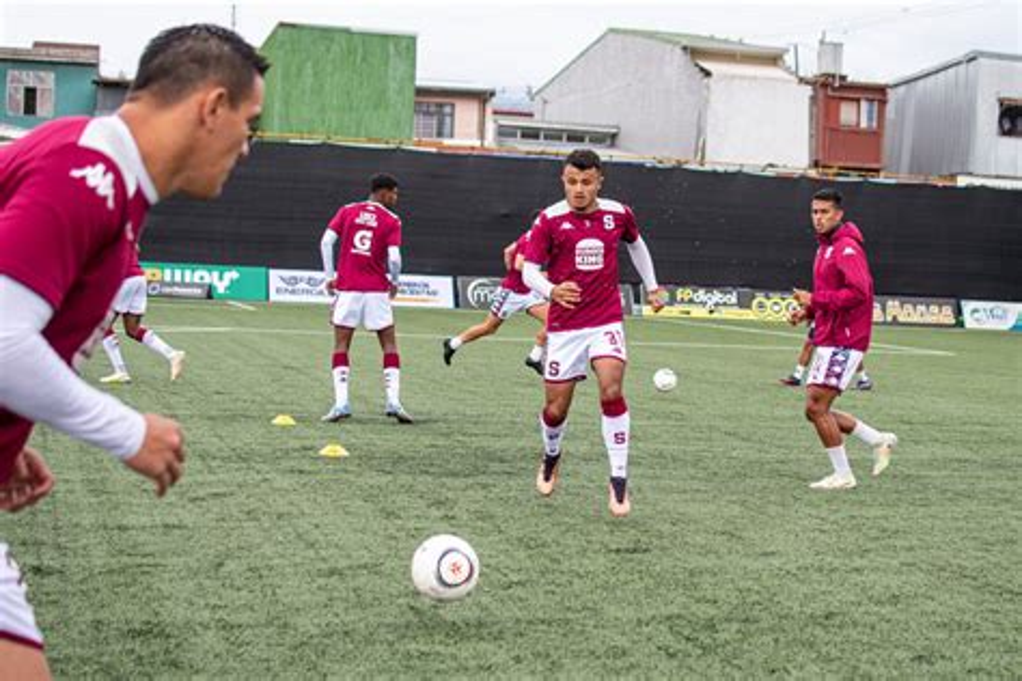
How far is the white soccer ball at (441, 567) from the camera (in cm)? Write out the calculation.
Edge pixels: (410, 566), (480, 566)
Actual span ≈ 28.2 cm
Span in the image = 480 − 410 = 70 px
Focal length ≈ 1320 px
Depth = focal length × actual span / span in the image = 1320 × 28.2 / 70 = 531.8 cm
